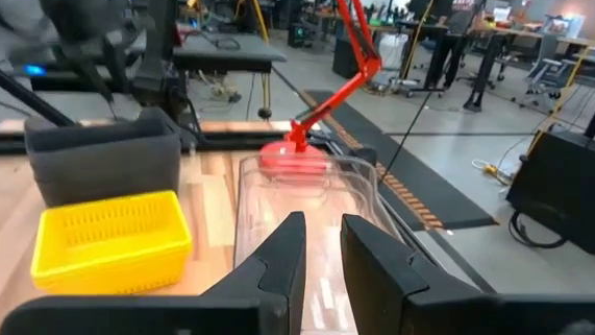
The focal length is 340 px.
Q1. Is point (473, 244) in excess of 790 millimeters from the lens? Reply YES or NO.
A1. YES

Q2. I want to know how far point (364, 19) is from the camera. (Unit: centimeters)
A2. The distance from the camera to point (364, 19) is 64 centimeters.

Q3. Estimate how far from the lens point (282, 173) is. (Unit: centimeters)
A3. Along the camera's viewing axis, point (282, 173) is 66 centimeters out.

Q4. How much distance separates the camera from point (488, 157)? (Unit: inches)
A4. The range from the camera to point (488, 157) is 120 inches.

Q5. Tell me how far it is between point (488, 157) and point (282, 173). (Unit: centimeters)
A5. A straight line from point (488, 157) to point (282, 173) would be 296 centimeters long.

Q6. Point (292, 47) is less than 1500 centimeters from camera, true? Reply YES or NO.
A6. YES

